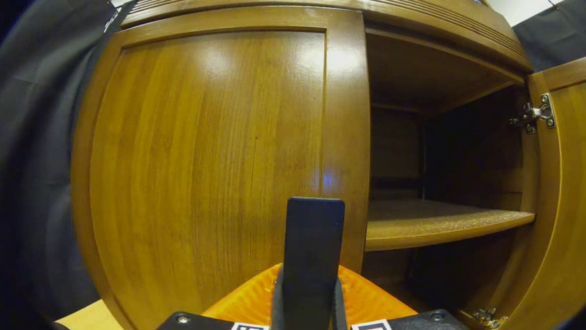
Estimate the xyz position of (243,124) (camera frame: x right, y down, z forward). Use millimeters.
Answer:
(-34, -31, 149)

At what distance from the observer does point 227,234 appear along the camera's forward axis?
14.6cm

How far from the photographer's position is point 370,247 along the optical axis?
0.158 m

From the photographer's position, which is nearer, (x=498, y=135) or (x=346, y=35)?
(x=346, y=35)

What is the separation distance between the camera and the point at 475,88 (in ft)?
0.722

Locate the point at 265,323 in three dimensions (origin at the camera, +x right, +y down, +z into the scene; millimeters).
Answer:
(-13, 76, 73)

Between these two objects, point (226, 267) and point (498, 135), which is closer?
point (226, 267)

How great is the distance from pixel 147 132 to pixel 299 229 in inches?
5.43

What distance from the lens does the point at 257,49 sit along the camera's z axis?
5.77 inches

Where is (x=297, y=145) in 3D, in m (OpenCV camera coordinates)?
(0.003, -0.015, 0.148)

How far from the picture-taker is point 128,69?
14.7 centimetres

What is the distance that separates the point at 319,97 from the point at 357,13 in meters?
0.097

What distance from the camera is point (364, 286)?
0.333 feet

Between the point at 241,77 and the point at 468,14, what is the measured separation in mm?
276

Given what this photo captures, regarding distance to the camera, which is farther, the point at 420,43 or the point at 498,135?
the point at 498,135

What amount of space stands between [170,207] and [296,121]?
0.115 m

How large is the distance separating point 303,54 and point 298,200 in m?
0.117

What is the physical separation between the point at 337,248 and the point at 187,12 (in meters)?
0.247

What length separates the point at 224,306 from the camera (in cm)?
8.4

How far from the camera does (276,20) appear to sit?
144mm

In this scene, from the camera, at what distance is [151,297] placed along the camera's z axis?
145mm
